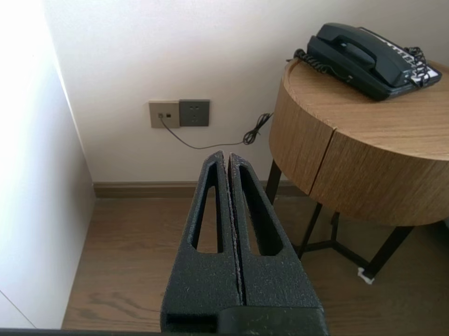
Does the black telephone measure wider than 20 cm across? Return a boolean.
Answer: false
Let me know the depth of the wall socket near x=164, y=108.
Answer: 90.7 cm
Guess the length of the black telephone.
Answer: 24.0 cm
